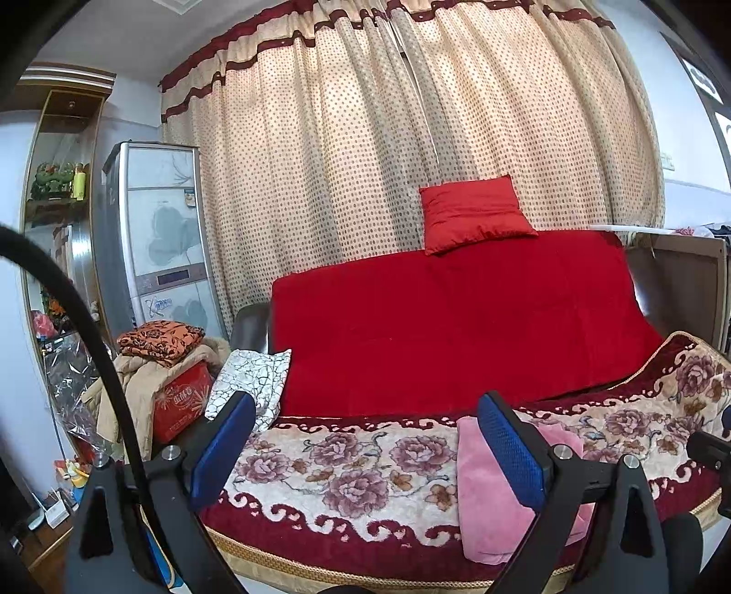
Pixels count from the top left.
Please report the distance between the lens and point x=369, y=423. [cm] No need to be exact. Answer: around 75 centimeters
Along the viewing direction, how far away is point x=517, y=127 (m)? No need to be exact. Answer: around 0.90 meters
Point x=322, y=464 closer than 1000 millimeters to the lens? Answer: yes
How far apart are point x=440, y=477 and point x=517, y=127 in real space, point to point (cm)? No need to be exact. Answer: around 135 centimeters
